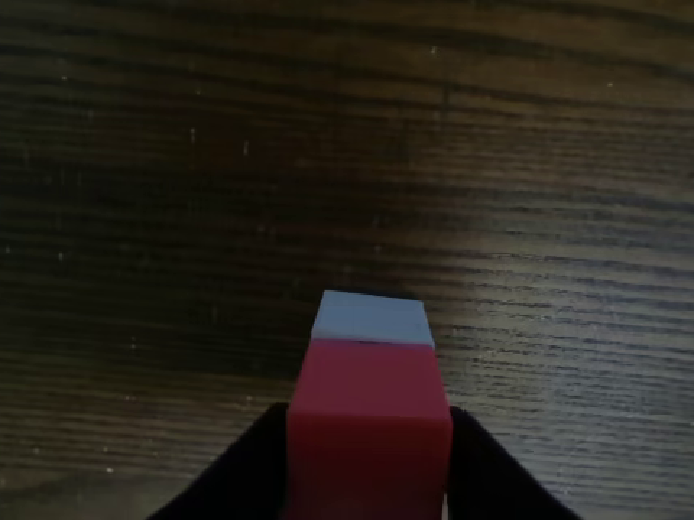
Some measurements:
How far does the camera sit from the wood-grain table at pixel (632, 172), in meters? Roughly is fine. Somewhere near 0.11 meters.
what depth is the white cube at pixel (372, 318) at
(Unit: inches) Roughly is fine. 4 inches.
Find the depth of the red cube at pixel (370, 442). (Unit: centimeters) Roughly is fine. Maybe 7 centimeters.
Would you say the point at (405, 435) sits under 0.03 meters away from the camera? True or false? false
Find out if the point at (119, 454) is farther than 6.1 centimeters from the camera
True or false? true
